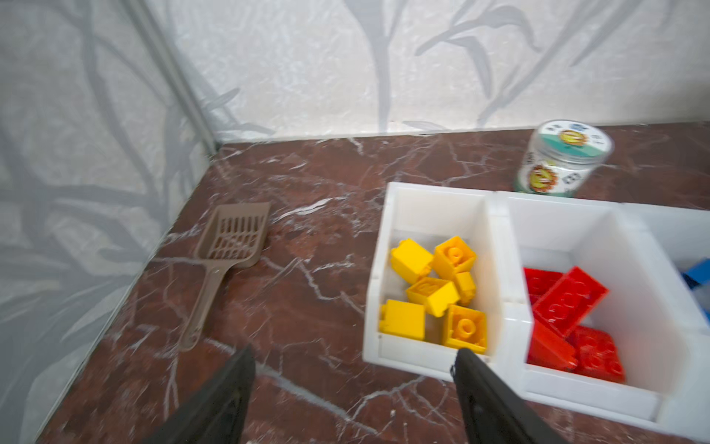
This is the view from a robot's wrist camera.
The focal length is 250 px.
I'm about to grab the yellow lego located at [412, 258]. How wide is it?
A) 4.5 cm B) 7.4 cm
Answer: A)
